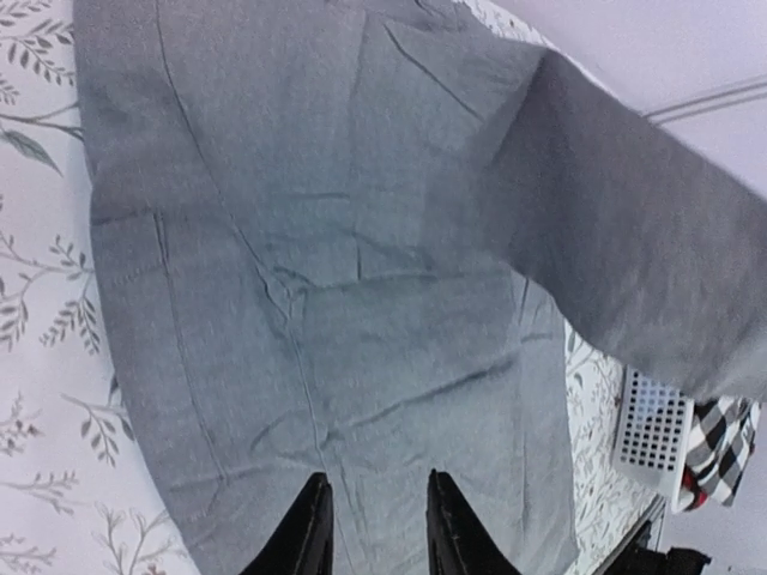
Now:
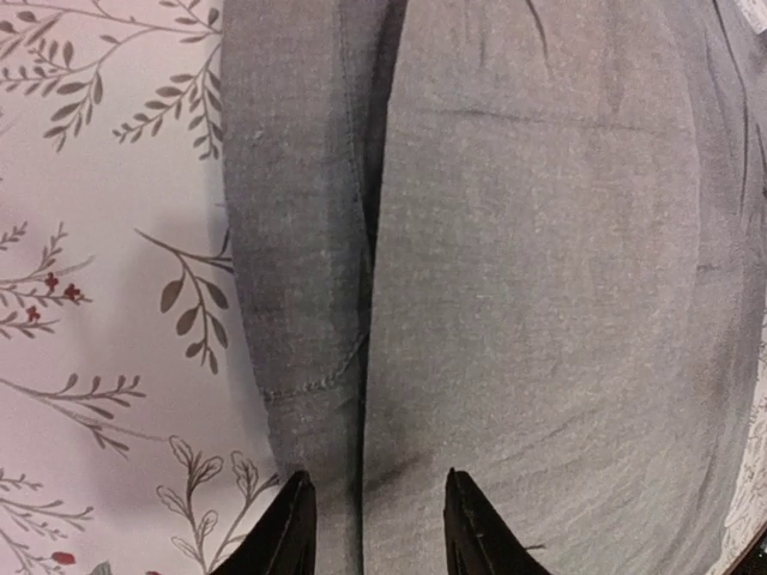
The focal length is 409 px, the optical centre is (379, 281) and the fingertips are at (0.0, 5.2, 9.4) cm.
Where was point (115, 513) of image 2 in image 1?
[69, 551]
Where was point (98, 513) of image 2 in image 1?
[59, 552]
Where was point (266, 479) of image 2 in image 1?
[150, 522]
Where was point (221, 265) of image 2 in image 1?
[109, 411]
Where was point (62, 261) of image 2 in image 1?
[23, 413]
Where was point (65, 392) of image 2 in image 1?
[34, 484]
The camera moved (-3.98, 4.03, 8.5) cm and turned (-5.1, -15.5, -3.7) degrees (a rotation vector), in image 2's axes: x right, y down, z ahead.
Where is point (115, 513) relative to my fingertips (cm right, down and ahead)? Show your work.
In image 1: (69, 551)
Lens distortion: too large to triangulate
Depth by eye ≈ 8.5 cm
Right of the camera ≈ -7.4 cm
Down from the camera ≈ 6.5 cm
From the fingertips = (right, down, depth) - fingertips = (-7.4, 6.5, 8.5) - (0.0, 5.2, 9.4) = (-7.4, 1.3, -0.9) cm
If I closed now, would that point be between the fingertips? no
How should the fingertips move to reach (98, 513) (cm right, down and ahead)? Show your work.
In image 1: (59, 552)
Lens distortion: too large to triangulate
Depth by eye ≈ 8.4 cm
Right of the camera ≈ -7.9 cm
Down from the camera ≈ 6.5 cm
From the fingertips = (right, down, depth) - fingertips = (-7.9, 6.5, 8.4) - (0.0, 5.2, 9.4) = (-7.9, 1.3, -1.0) cm
If I closed now, would that point be between the fingertips? no
